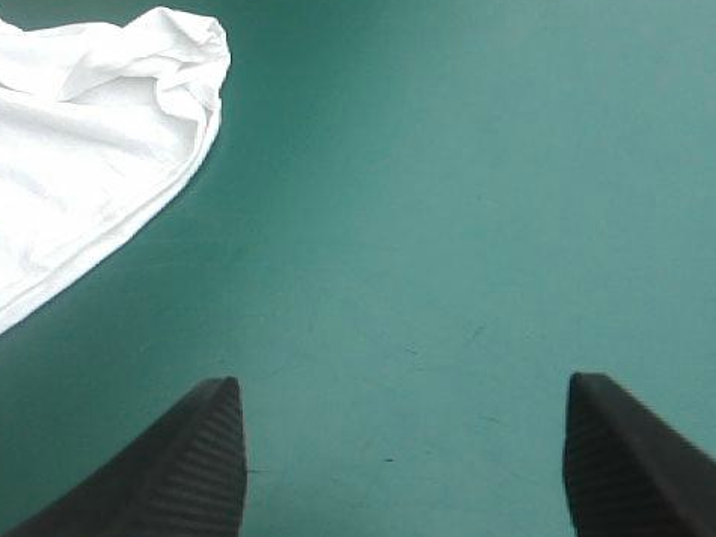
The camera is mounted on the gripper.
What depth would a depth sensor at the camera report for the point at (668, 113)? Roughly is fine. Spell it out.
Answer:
Forty-six centimetres
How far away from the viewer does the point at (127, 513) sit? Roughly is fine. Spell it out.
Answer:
Eight centimetres
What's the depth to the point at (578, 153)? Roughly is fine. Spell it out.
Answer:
Forty-five centimetres
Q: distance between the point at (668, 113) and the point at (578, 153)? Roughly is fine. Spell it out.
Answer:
Seven centimetres
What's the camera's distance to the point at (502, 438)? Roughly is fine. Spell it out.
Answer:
Thirty-eight centimetres
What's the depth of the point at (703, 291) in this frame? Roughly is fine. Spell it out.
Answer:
Forty-two centimetres
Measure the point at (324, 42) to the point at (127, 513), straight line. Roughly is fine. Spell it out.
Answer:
Forty-one centimetres
